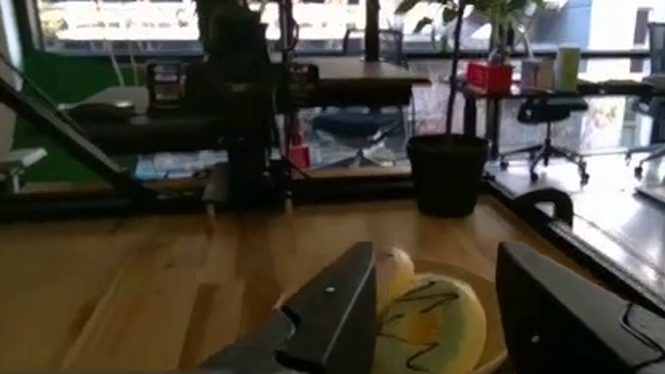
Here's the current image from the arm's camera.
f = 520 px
> How far does pixel x=171, y=138 lie from the point of view of this shot? Give it in inches. Round it. Number only.
41
> Quick one: depth of pixel x=8, y=258? Give it in inches. Round it. Number only.
25
> Checking: how far is pixel x=622, y=143 from my camera right now? Give it in inches. Round it. Number only.
146
